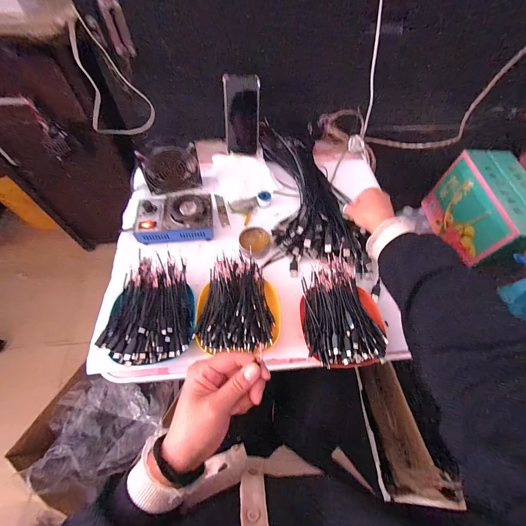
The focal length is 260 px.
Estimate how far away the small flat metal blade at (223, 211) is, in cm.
58.6
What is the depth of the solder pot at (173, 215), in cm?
52.3
